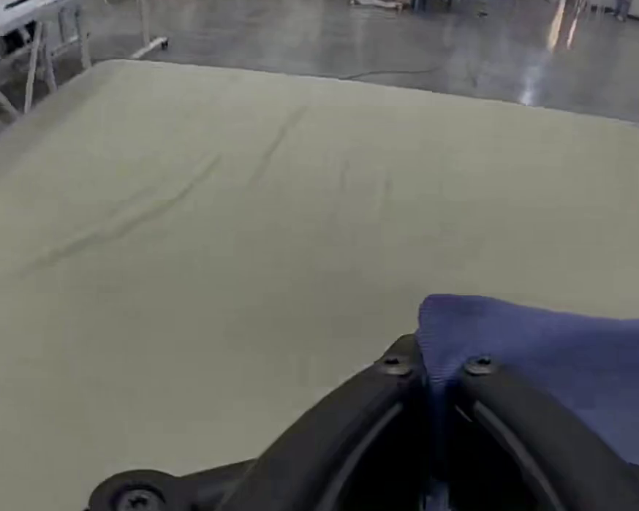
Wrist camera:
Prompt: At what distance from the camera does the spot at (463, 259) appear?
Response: 59.0 centimeters

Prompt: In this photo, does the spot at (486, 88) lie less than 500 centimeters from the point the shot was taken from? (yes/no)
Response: yes

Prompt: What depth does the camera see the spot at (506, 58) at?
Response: 265.6 centimeters

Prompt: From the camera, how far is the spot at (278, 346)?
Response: 49.9 centimeters

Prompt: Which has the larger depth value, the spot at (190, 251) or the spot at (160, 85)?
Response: the spot at (160, 85)

